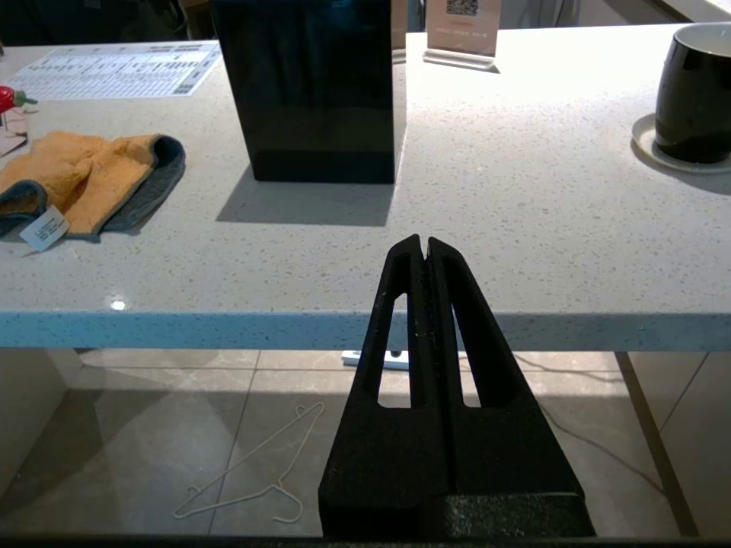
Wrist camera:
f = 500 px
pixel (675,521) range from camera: 4ft.
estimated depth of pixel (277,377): 5ft.
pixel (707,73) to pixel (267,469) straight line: 4ft.
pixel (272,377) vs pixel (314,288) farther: Pixel (272,377).
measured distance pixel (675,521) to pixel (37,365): 5ft.
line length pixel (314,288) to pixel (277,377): 4ft.
